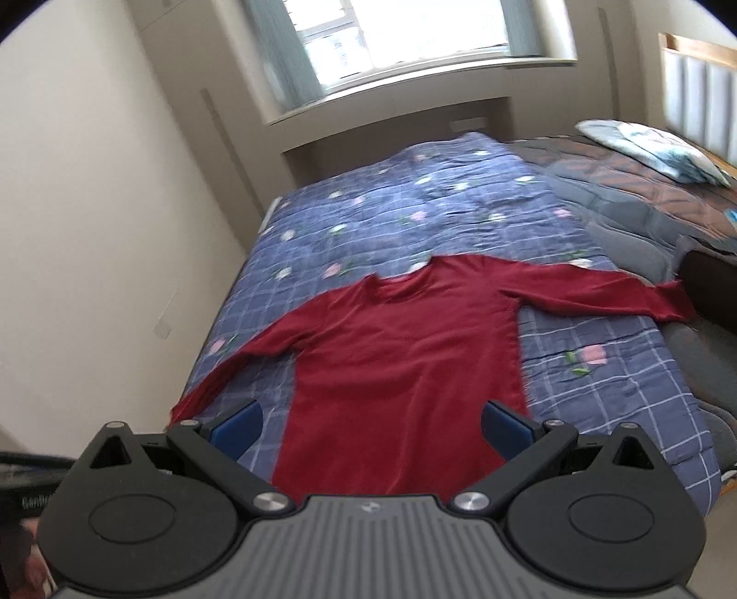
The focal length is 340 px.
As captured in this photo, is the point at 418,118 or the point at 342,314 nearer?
the point at 342,314

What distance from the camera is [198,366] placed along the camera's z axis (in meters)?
0.76

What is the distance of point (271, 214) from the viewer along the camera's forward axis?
55.58 inches

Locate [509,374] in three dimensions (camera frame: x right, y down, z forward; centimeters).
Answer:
(20.3, 7.8, 47.9)

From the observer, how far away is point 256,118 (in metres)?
1.62

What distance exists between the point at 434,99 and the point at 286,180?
3.251 feet

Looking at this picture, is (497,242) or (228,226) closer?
(497,242)

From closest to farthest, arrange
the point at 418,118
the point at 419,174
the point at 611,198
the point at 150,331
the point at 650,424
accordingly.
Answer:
1. the point at 650,424
2. the point at 611,198
3. the point at 419,174
4. the point at 150,331
5. the point at 418,118

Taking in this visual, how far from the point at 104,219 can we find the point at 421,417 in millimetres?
1531

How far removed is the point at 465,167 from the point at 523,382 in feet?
2.91

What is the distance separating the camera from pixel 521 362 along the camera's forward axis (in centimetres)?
49.5

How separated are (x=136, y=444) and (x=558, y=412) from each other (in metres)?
0.48

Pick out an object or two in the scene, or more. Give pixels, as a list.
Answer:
- headboard [700,74]
- pillow [654,148]

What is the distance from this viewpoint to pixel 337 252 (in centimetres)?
92.4

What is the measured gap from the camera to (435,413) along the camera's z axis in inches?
18.62

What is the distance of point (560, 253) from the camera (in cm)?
63.8

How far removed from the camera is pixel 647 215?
0.69 meters

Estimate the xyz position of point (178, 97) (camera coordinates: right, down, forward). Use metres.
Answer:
(-1.170, -1.345, 1.480)
